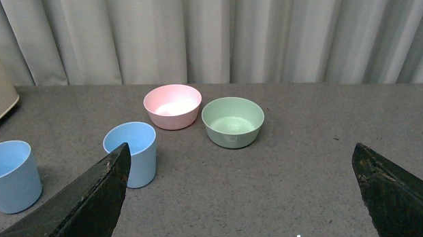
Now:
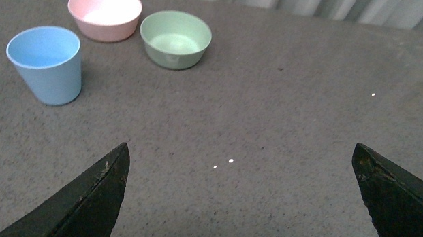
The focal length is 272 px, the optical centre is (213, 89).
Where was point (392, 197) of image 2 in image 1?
on the gripper
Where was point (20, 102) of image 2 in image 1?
hidden
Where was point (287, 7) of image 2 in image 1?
[334, 78]
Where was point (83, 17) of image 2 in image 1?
[155, 111]
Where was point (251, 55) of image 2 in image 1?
[304, 128]
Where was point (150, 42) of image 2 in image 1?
[210, 126]
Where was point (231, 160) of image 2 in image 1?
[299, 236]
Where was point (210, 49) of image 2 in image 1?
[265, 127]
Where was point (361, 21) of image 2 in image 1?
[416, 81]
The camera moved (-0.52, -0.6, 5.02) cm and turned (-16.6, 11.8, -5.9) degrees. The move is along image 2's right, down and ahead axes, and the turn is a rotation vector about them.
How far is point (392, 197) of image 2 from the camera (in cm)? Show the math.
In image 1: it moves with the camera, so can't triangulate
Depth ≈ 8.0 cm
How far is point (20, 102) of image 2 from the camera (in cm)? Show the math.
In image 1: hidden, so can't triangulate
Depth ≈ 35.3 cm
